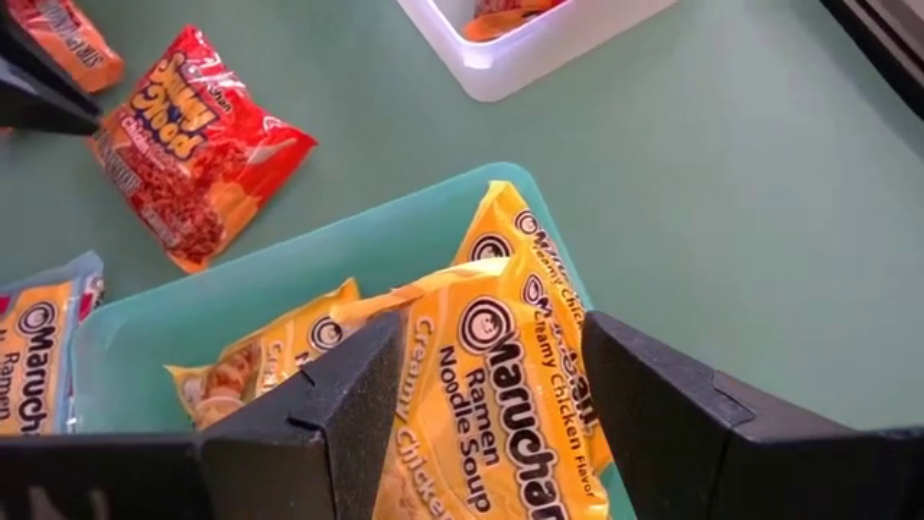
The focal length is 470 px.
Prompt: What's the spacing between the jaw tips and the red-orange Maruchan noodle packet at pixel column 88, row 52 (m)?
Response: 0.432 meters

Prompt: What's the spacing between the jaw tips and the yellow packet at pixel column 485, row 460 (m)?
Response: 0.098 meters

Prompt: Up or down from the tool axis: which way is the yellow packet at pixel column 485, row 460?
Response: down

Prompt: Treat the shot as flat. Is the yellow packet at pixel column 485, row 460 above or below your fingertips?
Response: below

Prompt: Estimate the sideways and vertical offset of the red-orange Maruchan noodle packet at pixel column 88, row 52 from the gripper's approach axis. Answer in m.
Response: left by 0.300 meters; up by 0.080 meters

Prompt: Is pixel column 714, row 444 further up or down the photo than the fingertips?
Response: down

